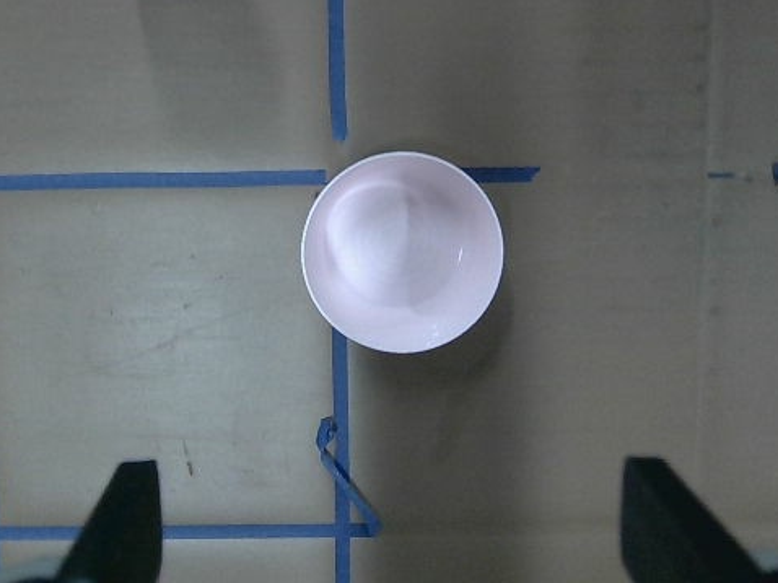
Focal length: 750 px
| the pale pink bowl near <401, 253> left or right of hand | Right. |
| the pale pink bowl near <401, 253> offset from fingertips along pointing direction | 12.7 in. |
